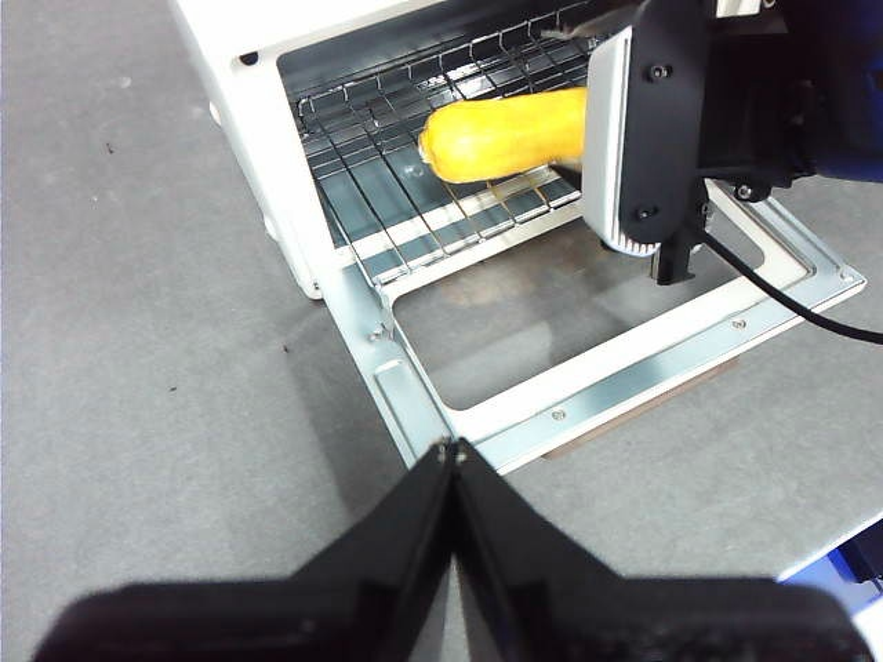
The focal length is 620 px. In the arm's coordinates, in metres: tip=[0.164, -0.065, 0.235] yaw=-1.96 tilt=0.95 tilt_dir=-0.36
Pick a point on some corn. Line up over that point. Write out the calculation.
Corn: pixel (504, 134)
Where the gripper would land: (477, 647)
Gap right in the picture ≈ 0.022 m
Gap up in the picture ≈ 0.218 m
Picture right, in the arm's axes = (cos(yaw), sin(yaw)) = (cos(-1.96), sin(-1.96)) = (-0.379, -0.925)
Picture up, in the arm's axes = (-sin(yaw), cos(yaw)) = (0.925, -0.379)
Move = gap right × picture right + gap up × picture up = 0.022 × (-0.379, -0.925) + 0.218 × (0.925, -0.379) = (0.193, -0.103) m
Target = tip + move = (0.164, -0.065) + (0.193, -0.103) = (0.357, -0.168) m
Length of the move = √(0.193² + (-0.103)²) = 0.219 m
Lined up to begin with (within 0.02 m)? 0.219 ≥ 0.02, so no
